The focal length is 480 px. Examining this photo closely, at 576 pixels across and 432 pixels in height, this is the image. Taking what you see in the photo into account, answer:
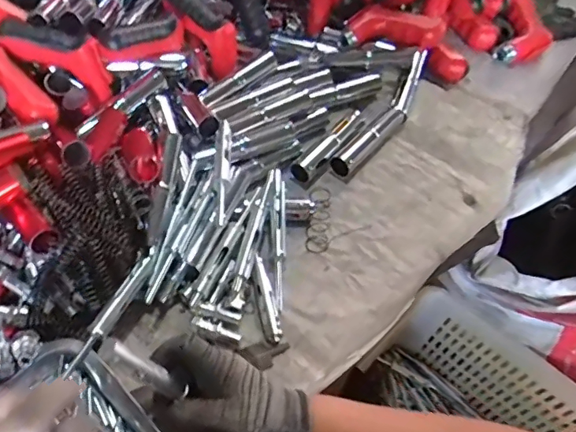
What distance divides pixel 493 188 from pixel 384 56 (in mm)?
231

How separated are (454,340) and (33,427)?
824 millimetres

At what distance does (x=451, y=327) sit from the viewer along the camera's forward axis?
906 millimetres

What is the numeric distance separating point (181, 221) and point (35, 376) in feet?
0.663

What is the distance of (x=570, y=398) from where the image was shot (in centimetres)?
80.5

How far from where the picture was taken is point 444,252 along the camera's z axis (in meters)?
0.560

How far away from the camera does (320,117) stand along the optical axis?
0.658m

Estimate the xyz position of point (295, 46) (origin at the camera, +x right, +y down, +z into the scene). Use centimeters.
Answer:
(0.6, -24.5, 73.9)

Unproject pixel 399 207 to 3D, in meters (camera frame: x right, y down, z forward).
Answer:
(0.128, -0.007, 0.586)

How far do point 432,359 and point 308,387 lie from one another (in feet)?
2.094

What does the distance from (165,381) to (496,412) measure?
81.3 cm

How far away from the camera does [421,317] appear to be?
0.937 metres

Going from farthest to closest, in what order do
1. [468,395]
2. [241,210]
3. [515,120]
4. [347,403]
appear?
[468,395] > [515,120] > [241,210] > [347,403]

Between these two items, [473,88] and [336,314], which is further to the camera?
[473,88]

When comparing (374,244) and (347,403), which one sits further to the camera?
(374,244)

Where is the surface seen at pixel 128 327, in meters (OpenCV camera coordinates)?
(-0.162, 0.113, 0.461)

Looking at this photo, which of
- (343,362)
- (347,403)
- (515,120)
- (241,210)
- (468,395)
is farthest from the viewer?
(468,395)

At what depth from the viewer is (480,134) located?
662 millimetres

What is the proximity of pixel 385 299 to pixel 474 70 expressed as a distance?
0.404 meters

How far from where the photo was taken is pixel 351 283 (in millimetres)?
517

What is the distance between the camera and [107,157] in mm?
508

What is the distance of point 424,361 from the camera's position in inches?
39.99

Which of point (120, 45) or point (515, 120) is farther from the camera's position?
point (515, 120)
